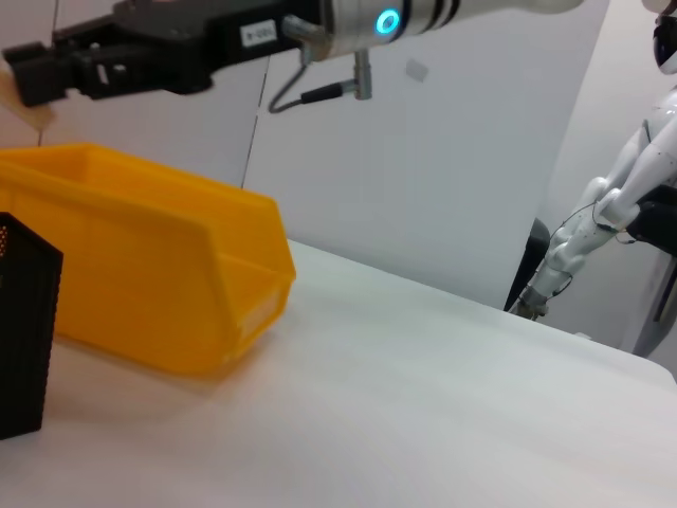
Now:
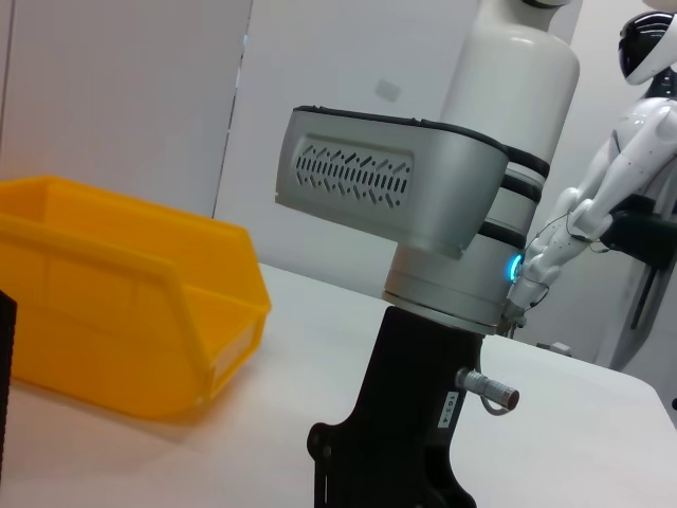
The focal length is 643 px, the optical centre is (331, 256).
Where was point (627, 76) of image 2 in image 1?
[661, 65]
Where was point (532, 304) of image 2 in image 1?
[555, 293]
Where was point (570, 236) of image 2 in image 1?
[596, 225]
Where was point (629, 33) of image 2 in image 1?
[665, 20]
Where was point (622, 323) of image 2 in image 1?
[645, 315]
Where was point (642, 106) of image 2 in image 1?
[674, 96]
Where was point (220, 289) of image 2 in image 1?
[248, 257]
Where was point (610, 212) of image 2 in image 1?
[638, 202]
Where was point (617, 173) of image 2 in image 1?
[646, 162]
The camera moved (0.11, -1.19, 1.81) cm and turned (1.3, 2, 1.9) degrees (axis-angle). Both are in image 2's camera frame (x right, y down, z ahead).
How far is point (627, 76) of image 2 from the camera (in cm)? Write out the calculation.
Match in image 1: (661, 65)
Lens distortion: small
Corrected for the turn = (661, 65) rotated by (-1.3, -2, -1.9) degrees = (625, 74)
Shift in x = 625 − 627 = -2 px, too small to triangulate
Depth by eye ≈ 199.0 cm
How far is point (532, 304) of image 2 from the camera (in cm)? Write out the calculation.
Match in image 1: (555, 293)
Lens distortion: small
Corrected for the turn = (555, 293) rotated by (-1.3, -2, -1.9) degrees = (532, 300)
Shift in y = 300 − 304 = -4 px, too small to triangulate
Depth by eye ≈ 203.8 cm
